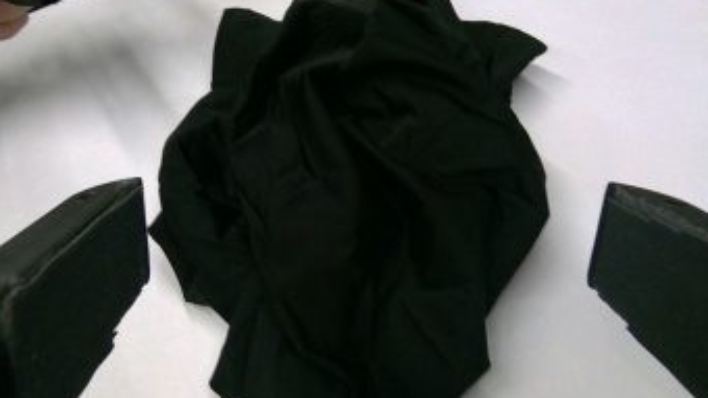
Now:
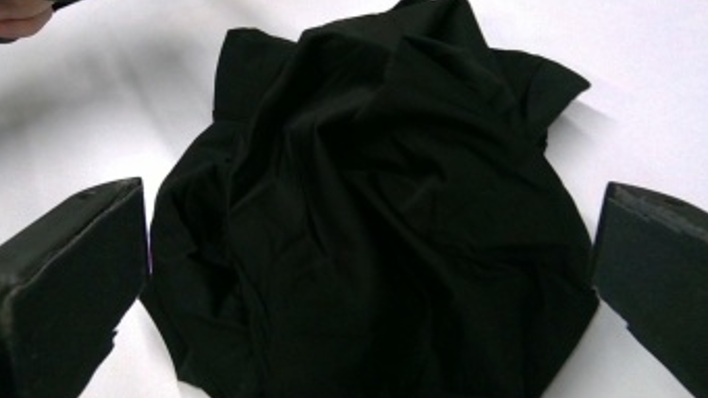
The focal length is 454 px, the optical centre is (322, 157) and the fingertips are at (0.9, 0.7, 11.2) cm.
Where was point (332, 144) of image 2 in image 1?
[320, 88]
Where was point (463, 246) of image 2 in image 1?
[434, 172]
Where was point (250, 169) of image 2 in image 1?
[249, 114]
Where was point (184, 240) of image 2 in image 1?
[190, 181]
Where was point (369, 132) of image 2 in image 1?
[353, 83]
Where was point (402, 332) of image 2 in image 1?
[383, 242]
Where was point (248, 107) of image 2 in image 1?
[243, 72]
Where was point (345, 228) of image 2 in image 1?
[332, 154]
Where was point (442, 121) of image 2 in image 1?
[415, 69]
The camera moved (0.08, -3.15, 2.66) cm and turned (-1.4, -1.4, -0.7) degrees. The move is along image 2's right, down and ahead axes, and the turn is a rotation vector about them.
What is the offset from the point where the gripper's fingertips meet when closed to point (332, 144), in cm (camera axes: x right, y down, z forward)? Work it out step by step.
Match in image 1: (320, 88)
Lens distortion: small
Without the rotation = (320, 88) rotated by (1.4, 1.4, 0.7) degrees = (332, 77)
Disparity in y = 77 - 144 = -67 px
Pixels from centre = 77 - 157 = -80 px
Depth = (focal length × move down - pixels from centre × move ahead) / disparity = (454 × (-3.15) - (-80) × 2.66) / (-67) = (-1430.1 - (-212.8)) / (-67) = -1217.3 / (-67) = 18.2 cm
Right of the camera = (x - centre x) × depth / focal length = (332 - 322) × 18.2 / 454 = 0.4 cm
Down from the camera = (y - centre y) × depth / focal length = (144 - 157) × 18.2 / 454 = -0.5 cm
From the fingertips = (right, down, depth) - fingertips = (0.4, -0.5, 18.2) - (0.9, 0.7, 11.2) = (-0.5, -1.2, 7.0) cm
Is that point where the fingertips would close? no
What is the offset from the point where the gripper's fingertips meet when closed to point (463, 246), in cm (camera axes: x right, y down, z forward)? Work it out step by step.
Match in image 1: (434, 172)
Lens distortion: small
Without the rotation = (434, 172) rotated by (1.4, 1.4, 0.7) degrees = (446, 162)
Disparity in y = 162 - 246 = -84 px
Pixels from centre = 162 - 157 = 5 px
Depth = (focal length × move down - pixels from centre × move ahead) / disparity = (454 × (-3.15) - 5 × 2.66) / (-84) = (-1430.1 - 13.3) / (-84) = -1443.4 / (-84) = 17.2 cm
Right of the camera = (x - centre x) × depth / focal length = (463 - 322) × 17.2 / 454 = 5.3 cm
Down from the camera = (y - centre y) × depth / focal length = (246 - 157) × 17.2 / 454 = 3.4 cm
From the fingertips = (right, down, depth) - fingertips = (5.3, 3.4, 17.2) - (0.9, 0.7, 11.2) = (4.4, 2.7, 6.0) cm
Is that point where the fingertips would close? no
